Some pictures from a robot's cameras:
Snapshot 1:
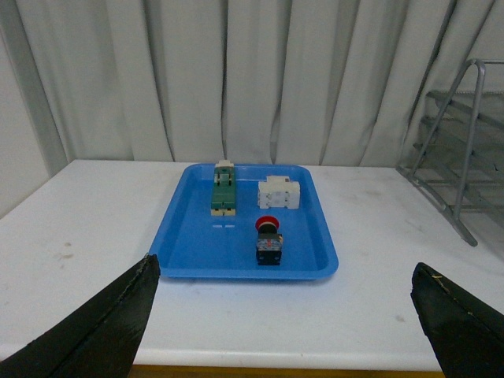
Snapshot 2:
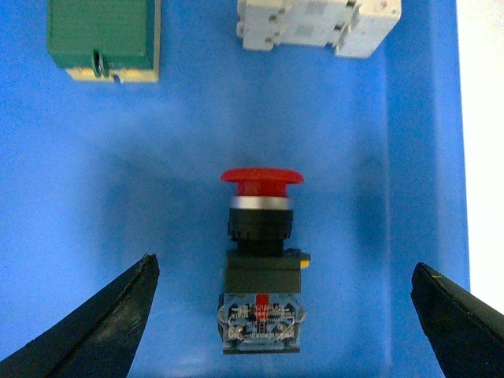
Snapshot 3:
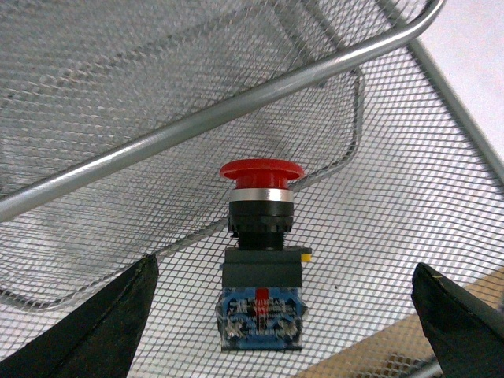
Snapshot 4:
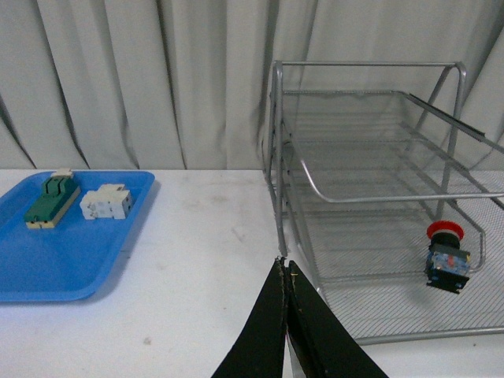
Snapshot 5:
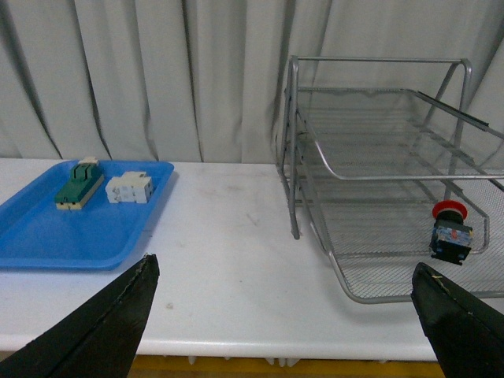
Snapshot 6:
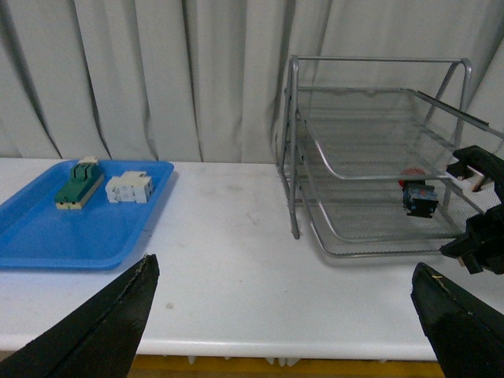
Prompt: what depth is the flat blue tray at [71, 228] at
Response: Its depth is about 20.8 inches.

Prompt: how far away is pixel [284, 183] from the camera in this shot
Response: Around 25.4 inches.

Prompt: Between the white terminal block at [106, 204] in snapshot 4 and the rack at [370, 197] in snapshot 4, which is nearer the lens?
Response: Going with the rack.

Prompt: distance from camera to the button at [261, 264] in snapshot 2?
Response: The button at [261, 264] in snapshot 2 sits about 5.0 inches away.

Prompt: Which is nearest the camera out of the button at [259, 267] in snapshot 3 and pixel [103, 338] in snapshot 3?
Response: Pixel [103, 338] in snapshot 3 is nearer.

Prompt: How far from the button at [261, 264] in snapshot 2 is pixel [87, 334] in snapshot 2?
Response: It comes to 2.8 inches.

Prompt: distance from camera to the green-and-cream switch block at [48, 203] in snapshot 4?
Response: The camera is 21.0 inches from the green-and-cream switch block at [48, 203] in snapshot 4.

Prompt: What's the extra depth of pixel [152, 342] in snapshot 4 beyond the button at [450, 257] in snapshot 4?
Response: It's 2.1 inches deeper.

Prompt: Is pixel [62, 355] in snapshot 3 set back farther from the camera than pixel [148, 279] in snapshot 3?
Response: No

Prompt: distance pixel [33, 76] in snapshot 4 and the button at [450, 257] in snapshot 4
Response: My estimate is 27.7 inches.

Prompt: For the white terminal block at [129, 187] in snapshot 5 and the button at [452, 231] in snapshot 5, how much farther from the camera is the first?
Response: Roughly 9.3 inches.

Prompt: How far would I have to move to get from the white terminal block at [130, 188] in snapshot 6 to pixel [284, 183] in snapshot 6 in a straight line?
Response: Straight line: 11.7 inches.

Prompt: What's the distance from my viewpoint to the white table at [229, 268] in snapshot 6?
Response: I'd estimate 18.0 inches.

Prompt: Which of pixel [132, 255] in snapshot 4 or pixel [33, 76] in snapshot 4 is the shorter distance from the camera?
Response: It looks like pixel [132, 255] in snapshot 4 is nearer.

